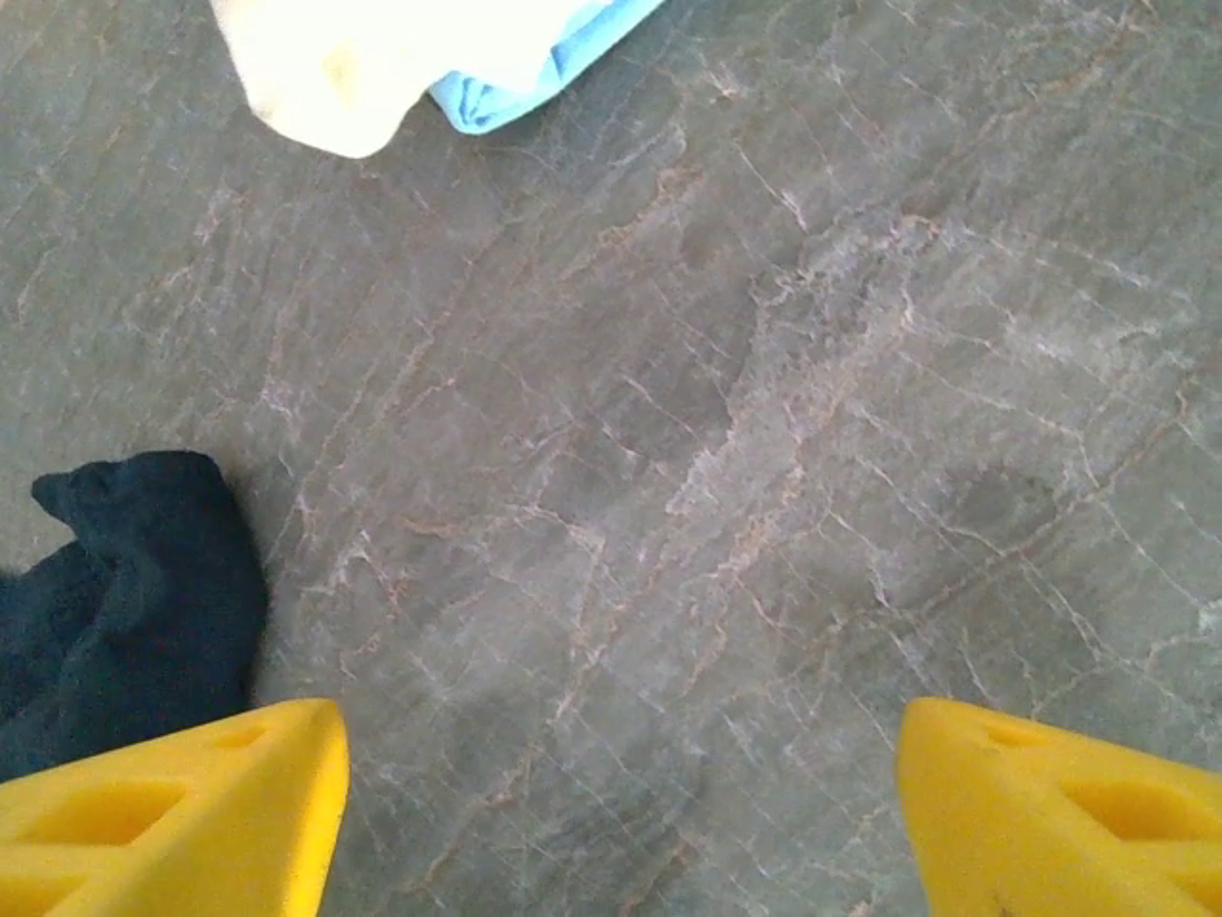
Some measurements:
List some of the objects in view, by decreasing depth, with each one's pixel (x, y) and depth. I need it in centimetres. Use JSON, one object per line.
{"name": "dark navy cloth", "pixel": [151, 621], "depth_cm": 25.0}
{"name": "light blue cloth", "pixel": [476, 107], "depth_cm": 20.5}
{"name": "white cloth", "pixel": [340, 77], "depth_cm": 18.7}

